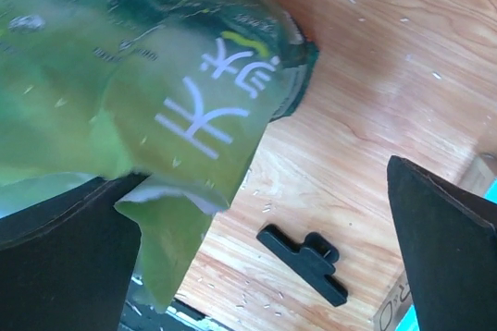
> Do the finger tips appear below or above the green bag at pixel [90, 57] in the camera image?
below
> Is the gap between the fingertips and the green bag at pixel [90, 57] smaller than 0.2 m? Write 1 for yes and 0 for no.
1
